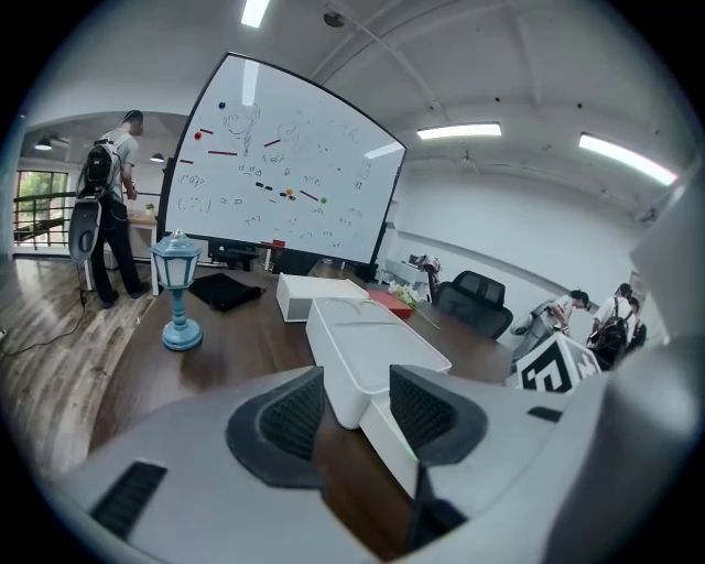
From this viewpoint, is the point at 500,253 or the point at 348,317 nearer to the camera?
the point at 348,317

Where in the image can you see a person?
(105,210)

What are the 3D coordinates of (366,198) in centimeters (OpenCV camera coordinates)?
(7.3, -51.5, 95.3)

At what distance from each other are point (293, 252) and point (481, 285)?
114.4cm

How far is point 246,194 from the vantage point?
2.002ft

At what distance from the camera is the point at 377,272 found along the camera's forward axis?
12.778 feet

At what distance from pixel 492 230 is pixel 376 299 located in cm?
305.6

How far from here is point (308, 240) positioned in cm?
86.5

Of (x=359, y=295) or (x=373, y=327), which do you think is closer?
(x=373, y=327)

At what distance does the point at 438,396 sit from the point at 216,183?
0.91m

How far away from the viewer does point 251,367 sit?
0.764 feet

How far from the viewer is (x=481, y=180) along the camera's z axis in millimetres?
2414

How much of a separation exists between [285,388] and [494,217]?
3578 mm

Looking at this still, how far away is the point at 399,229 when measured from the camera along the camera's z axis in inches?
152.10

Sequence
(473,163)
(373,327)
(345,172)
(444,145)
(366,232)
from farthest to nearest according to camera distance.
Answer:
(444,145), (473,163), (366,232), (345,172), (373,327)

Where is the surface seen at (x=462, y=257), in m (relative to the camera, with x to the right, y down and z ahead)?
(2.043, -0.484, 2.814)

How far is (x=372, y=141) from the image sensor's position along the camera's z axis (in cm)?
81.1

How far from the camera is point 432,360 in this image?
0.26m

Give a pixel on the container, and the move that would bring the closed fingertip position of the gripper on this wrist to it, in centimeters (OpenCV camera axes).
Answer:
(380, 356), offset (3.3, 6.1, 13.3)
